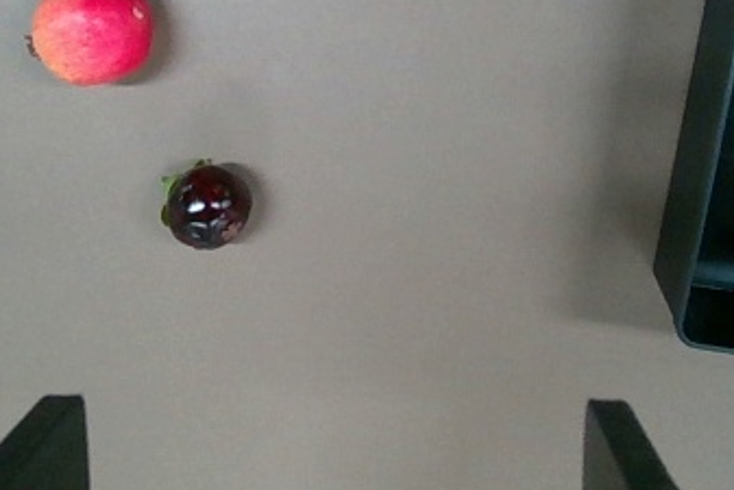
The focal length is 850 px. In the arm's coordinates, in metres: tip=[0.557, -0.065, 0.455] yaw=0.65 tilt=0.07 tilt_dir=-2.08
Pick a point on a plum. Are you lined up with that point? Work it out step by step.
Plum: pixel (210, 205)
Where the gripper would land: (414, 137)
Gap right in the picture ≈ -0.140 m
Gap up in the picture ≈ -0.040 m
Picture right, in the arm's axes = (cos(yaw), sin(yaw)) = (cos(0.65), sin(0.65)) = (0.796, 0.605)
Picture up, in the arm's axes = (-sin(yaw), cos(yaw)) = (-0.605, 0.796)
Move = gap right · picture right + gap up · picture up = -0.140 · (0.796, 0.605) + (-0.040) · (-0.605, 0.796) = (-0.087, -0.117) m
Goal = tip + move = (0.557, -0.065) + (-0.087, -0.117) = (0.470, -0.182) m
Distance to move = √((-0.087)² + (-0.117)²) = 0.146 m
Lined up (within 0.02 m)? 0.146 ≥ 0.02, so no
